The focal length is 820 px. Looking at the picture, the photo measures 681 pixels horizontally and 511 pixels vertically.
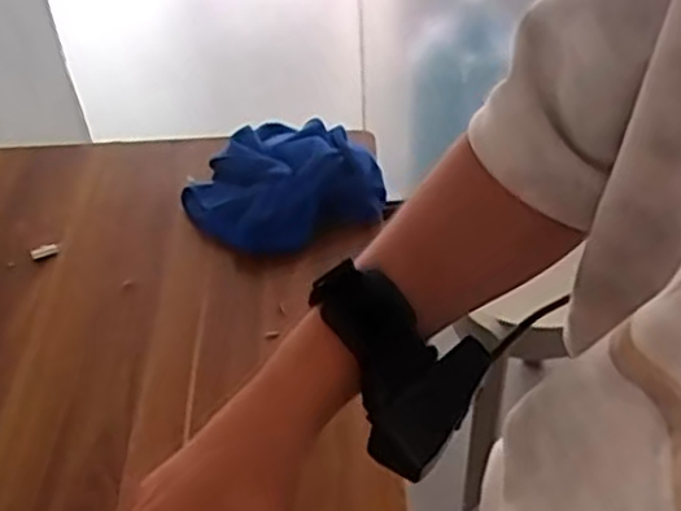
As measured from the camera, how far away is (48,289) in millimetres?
826

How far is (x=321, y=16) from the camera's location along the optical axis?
1.740 metres

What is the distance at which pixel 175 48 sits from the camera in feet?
5.205

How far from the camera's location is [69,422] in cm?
70.5

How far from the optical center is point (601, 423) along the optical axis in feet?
1.048

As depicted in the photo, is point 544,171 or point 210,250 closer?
point 544,171

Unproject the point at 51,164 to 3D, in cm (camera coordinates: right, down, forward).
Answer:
(-36.4, -11.5, 99.6)

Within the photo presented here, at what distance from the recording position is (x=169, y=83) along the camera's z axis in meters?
1.682

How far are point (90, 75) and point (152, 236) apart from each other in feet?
2.599

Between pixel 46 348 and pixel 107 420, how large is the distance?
4.64 inches

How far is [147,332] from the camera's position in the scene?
2.555 ft

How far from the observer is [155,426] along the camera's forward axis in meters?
0.687

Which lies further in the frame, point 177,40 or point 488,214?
point 177,40

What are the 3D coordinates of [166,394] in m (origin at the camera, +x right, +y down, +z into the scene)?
(-0.152, 0.120, 0.713)

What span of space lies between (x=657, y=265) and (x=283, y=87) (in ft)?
5.198

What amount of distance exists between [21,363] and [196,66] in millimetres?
1037

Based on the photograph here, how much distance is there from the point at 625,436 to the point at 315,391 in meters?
0.132

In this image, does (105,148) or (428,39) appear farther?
(428,39)

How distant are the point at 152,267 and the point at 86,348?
11.6cm

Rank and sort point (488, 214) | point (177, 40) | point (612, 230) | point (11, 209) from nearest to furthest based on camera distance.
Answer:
point (612, 230) → point (488, 214) → point (11, 209) → point (177, 40)

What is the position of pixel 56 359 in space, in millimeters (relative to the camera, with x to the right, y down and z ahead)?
(-265, 97, 754)

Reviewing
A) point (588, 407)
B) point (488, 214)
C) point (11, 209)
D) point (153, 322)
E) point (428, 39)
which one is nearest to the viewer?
point (588, 407)

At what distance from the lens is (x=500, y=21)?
1.734 m
